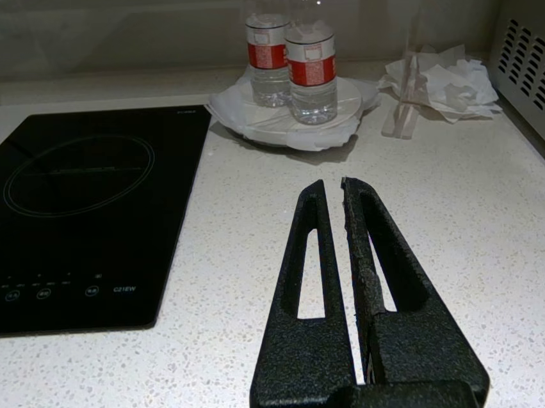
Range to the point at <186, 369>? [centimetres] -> 35 centimetres.
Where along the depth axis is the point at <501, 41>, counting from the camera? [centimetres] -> 61 centimetres.
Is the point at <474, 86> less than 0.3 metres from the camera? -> Nope.
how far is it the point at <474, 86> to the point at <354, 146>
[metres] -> 0.23 metres.
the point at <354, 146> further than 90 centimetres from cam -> Nope.
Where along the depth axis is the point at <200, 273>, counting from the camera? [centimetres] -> 43 centimetres.
